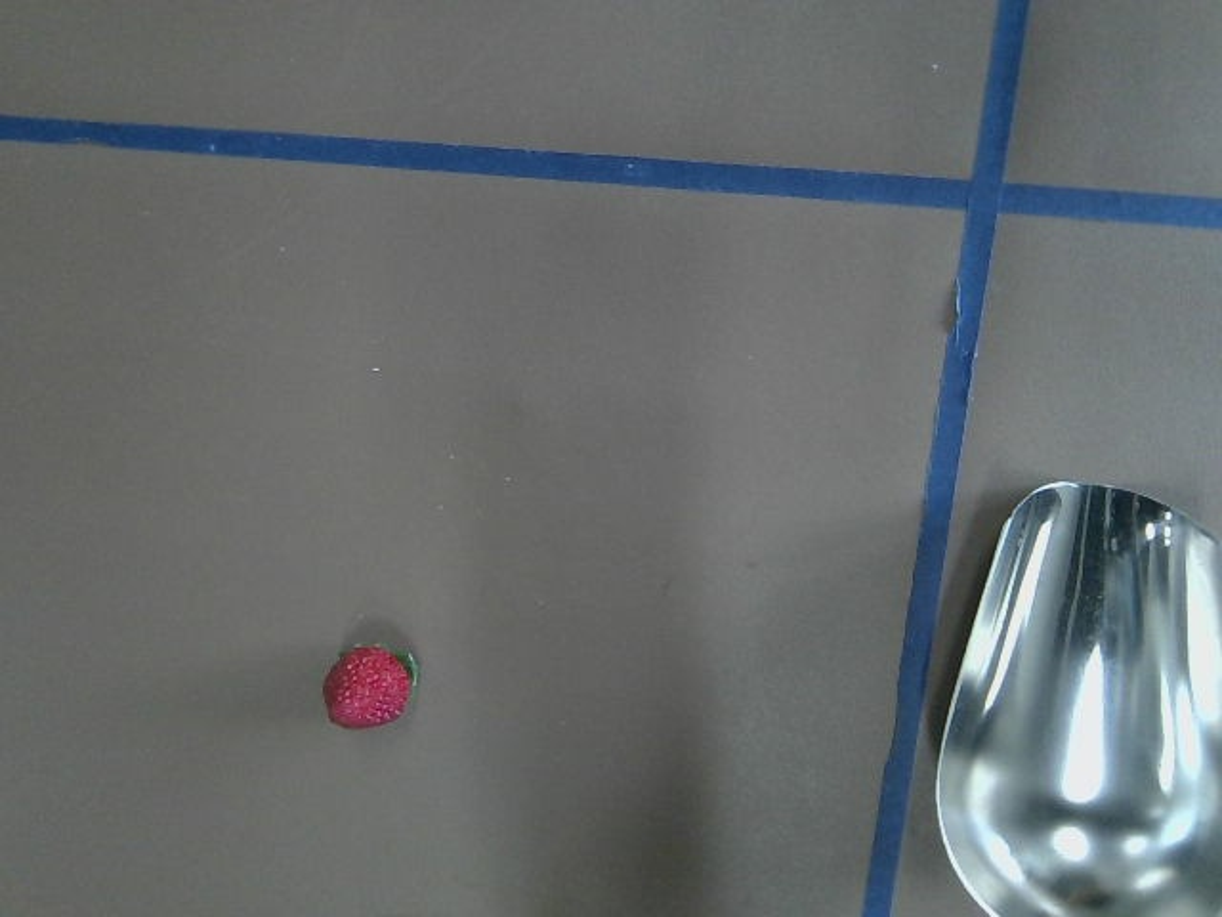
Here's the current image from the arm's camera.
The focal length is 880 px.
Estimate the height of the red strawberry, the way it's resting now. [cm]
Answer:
about 2.7cm
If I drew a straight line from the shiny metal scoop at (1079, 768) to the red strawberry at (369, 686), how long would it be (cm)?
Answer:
about 25.2cm
